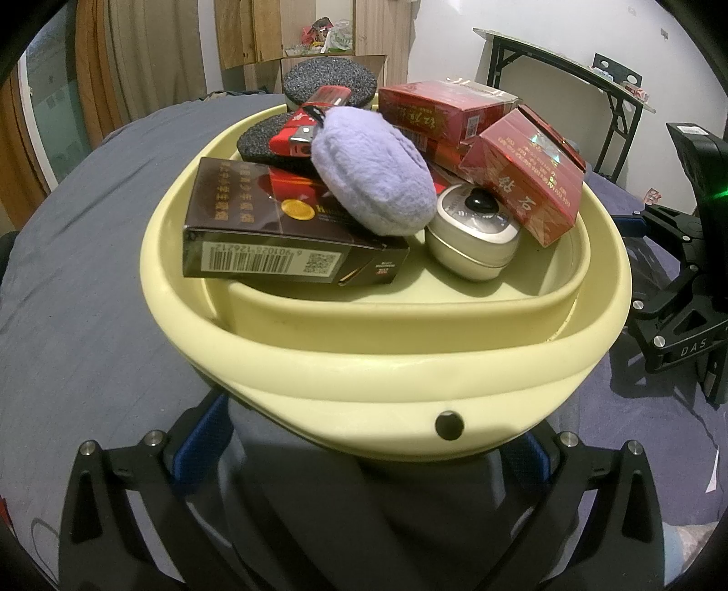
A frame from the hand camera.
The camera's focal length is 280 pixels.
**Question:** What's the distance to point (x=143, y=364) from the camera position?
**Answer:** 92 millimetres

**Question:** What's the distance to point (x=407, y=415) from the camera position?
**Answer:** 57 millimetres

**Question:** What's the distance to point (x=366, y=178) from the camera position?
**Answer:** 80 millimetres

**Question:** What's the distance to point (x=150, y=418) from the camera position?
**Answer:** 80 millimetres

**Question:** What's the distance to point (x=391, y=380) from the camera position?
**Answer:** 58 millimetres

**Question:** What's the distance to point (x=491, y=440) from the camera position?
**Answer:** 54 millimetres

